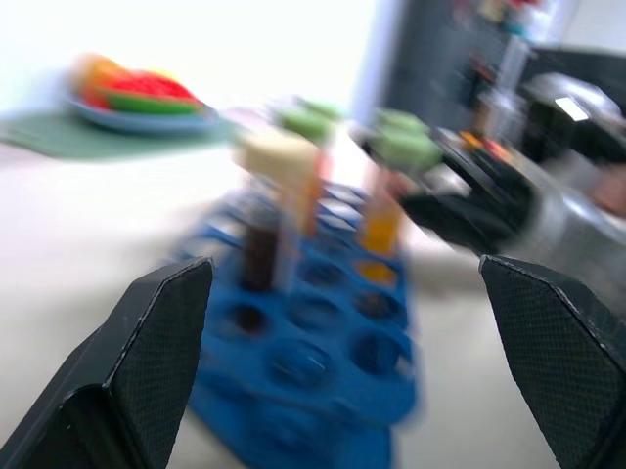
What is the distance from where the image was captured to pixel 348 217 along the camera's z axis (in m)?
0.303

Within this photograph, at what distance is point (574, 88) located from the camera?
0.232 metres

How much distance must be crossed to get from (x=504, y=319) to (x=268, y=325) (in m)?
0.111

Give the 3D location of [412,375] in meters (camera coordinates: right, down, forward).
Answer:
(0.041, 0.058, 0.161)

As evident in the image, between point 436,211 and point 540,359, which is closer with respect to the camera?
point 540,359

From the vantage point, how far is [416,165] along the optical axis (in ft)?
0.744

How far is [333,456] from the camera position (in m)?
0.162

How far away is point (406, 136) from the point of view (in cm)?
22.9

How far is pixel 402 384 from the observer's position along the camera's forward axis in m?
0.155

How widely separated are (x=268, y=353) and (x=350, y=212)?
17.2cm

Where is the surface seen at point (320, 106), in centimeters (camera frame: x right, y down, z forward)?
(0.5, -10.0, 29.1)

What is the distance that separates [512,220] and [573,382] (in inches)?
7.96

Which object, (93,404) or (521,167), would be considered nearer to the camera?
(93,404)

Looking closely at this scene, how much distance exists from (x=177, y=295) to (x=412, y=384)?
0.372 feet

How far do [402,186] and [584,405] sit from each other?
0.180 m

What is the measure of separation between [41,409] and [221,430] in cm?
12.4

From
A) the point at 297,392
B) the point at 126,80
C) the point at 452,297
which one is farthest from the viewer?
the point at 126,80

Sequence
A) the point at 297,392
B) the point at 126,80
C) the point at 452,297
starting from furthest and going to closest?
the point at 126,80 → the point at 452,297 → the point at 297,392

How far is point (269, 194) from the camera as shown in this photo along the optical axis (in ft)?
0.578

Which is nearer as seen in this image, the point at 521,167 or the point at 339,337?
the point at 339,337

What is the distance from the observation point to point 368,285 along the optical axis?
217 millimetres

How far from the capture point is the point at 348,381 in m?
0.154

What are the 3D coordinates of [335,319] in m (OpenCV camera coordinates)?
(0.011, 0.041, 0.189)
